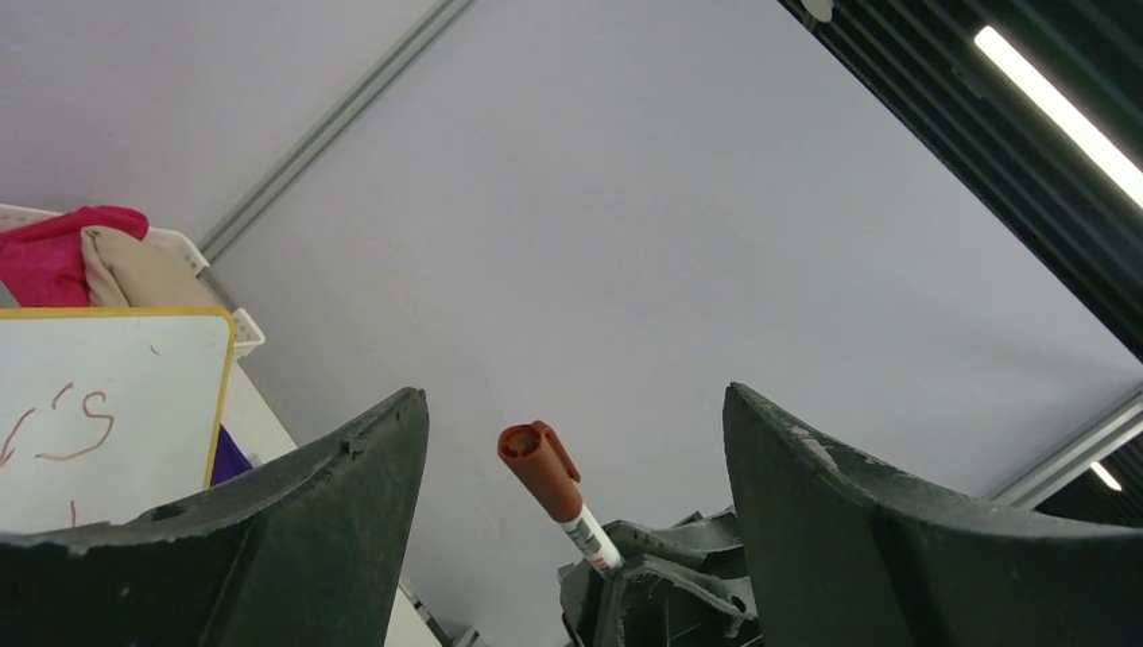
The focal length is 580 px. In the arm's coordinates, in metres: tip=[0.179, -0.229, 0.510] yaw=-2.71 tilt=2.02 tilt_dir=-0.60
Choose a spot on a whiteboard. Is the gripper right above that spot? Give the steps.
Whiteboard: at (112, 376)
Going straight down, the gripper lands at: (539, 428)
Gap right in the picture ≈ -0.173 m
Gap up in the picture ≈ 0.251 m
Picture right, in the arm's axes = (cos(yaw), sin(yaw)) = (cos(-2.71), sin(-2.71)) = (-0.908, -0.418)
Picture up, in the arm's axes = (-sin(yaw), cos(yaw)) = (0.418, -0.908)
Move = gap right × picture right + gap up × picture up = -0.173 × (-0.908, -0.418) + 0.251 × (0.418, -0.908) = (0.262, -0.156) m
Goal = tip + move = (0.179, -0.229) + (0.262, -0.156) = (0.441, -0.385) m
Distance to move = √(0.262² + (-0.156)²) = 0.305 m
Lined up (within 0.02 m)? 0.305 ≥ 0.02, so no
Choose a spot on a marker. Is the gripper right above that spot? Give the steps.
Marker: at (530, 448)
Going straight down, the gripper lands at: (539, 428)
Gap right in the picture ≈ 0.001 m
Gap up in the picture ≈ -0.004 m
Picture right, in the arm's axes = (cos(yaw), sin(yaw)) = (cos(-2.71), sin(-2.71)) = (-0.908, -0.418)
Picture up, in the arm's axes = (-sin(yaw), cos(yaw)) = (0.418, -0.908)
Move = gap right × picture right + gap up × picture up = 0.001 × (-0.908, -0.418) + (-0.004) × (0.418, -0.908) = (-0.003, 0.003) m
Goal = tip + move = (0.179, -0.229) + (-0.003, 0.003) = (0.176, -0.226) m
Distance to move = √((-0.003)² + 0.003²) = 0.004 m
Lined up (within 0.02 m)? 0.004 < 0.02, so yes
